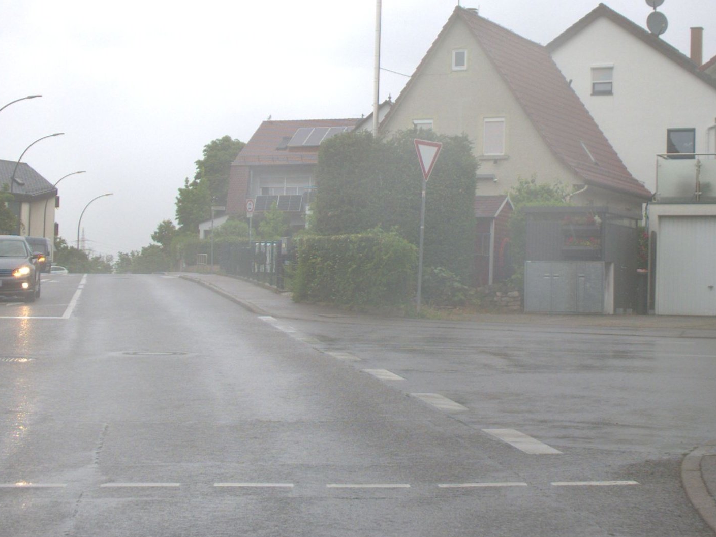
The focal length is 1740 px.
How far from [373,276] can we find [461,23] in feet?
101

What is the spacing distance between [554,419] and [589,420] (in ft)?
1.34

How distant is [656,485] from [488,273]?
28039 mm

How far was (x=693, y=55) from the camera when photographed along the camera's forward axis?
7088 centimetres

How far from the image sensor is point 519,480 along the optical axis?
1111 cm

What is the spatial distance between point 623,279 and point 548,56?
3238cm

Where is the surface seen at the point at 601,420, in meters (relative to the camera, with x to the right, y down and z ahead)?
(2.06, 1.28, 14.79)

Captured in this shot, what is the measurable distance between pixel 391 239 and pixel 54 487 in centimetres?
2204

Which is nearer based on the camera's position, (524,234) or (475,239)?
(475,239)

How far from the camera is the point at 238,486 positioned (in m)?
10.6

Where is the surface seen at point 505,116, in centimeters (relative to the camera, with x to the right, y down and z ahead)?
(521, -532, 6154)

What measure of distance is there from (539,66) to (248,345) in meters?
42.8

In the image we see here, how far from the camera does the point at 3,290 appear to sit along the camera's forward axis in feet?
121

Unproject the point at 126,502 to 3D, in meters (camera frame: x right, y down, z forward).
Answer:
(-1.33, 1.33, 9.99)

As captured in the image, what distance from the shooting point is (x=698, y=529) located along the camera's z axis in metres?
9.17

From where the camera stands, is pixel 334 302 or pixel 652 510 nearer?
pixel 652 510

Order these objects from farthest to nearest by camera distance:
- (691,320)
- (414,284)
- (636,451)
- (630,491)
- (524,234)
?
1. (524,234)
2. (691,320)
3. (414,284)
4. (636,451)
5. (630,491)

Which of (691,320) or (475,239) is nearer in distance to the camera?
(691,320)

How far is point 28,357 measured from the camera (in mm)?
20947

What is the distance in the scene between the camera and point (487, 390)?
1731 centimetres

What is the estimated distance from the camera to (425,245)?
31.9m

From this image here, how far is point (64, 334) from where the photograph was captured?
25.1m

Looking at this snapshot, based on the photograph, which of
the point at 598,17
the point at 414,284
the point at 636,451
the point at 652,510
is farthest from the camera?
the point at 598,17
